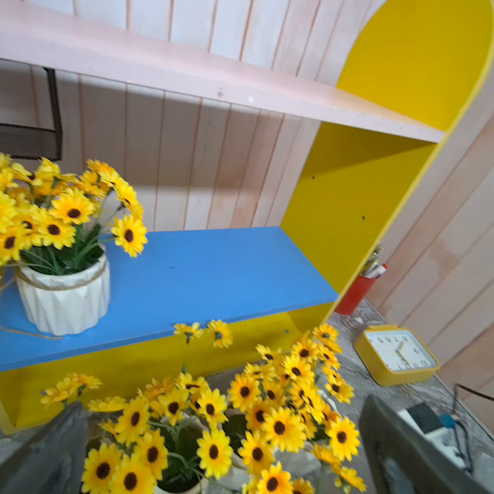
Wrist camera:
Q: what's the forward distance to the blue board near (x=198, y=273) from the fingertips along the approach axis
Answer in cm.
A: The forward distance from the fingertips along the gripper's pointing direction to the blue board near (x=198, y=273) is 30.8 cm.
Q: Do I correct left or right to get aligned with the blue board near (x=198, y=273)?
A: Measured against the claw, the blue board near (x=198, y=273) lies left.
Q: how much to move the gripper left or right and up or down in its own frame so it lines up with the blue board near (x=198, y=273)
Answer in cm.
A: The in-plane displacement from the gripper axis to the blue board near (x=198, y=273) amounts to 3.8 cm to the left and 13.4 cm down.
